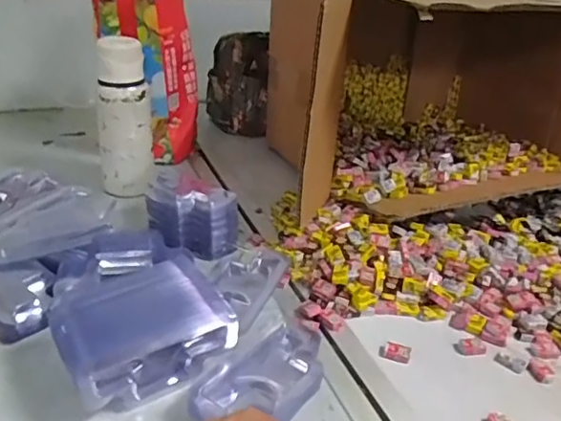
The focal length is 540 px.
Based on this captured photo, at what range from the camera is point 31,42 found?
102.7 centimetres

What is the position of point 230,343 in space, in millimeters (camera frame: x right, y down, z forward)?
(-46, 123, 499)

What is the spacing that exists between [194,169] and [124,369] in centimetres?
51.3

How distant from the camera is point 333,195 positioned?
797 millimetres

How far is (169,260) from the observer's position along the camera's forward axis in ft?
1.798

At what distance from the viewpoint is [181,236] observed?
26.70 inches

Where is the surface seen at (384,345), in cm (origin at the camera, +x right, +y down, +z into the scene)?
(10.8, 14.0, 55.7)

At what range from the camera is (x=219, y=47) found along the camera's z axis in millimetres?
1055

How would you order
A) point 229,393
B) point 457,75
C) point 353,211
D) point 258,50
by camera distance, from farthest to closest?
point 457,75
point 258,50
point 353,211
point 229,393

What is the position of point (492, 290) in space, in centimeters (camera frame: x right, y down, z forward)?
(25.1, 9.4, 63.5)

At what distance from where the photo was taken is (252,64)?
3.389 feet

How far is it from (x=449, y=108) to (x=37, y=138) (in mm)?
878

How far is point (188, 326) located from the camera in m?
0.476

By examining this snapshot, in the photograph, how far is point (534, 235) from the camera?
2.461 feet

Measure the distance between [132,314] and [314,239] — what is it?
0.275 meters

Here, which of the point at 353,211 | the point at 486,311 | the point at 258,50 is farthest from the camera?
the point at 258,50

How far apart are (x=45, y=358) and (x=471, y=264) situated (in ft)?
1.621

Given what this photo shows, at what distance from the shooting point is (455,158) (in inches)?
36.52

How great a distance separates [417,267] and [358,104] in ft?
1.671

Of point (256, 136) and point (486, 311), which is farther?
point (256, 136)

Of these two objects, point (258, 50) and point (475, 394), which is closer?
point (475, 394)
